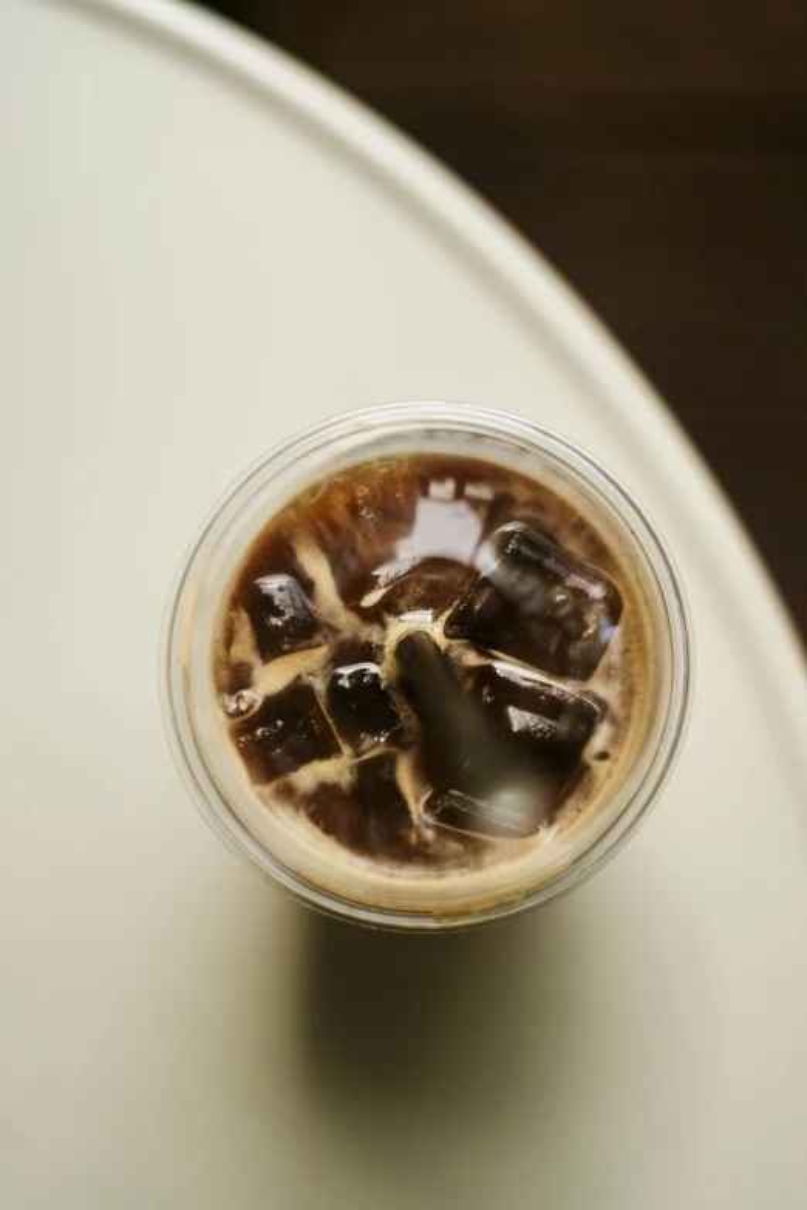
Grasp planning: width of the clear glass tumbler (cm)? A rough figure will do.
Answer: 9cm.
In this image, is the glass rim narrower than 4cm? Yes or no?
Answer: No.
Depth reading at the clear glass tumbler (cm)? A rough figure will do.
Answer: 31cm.
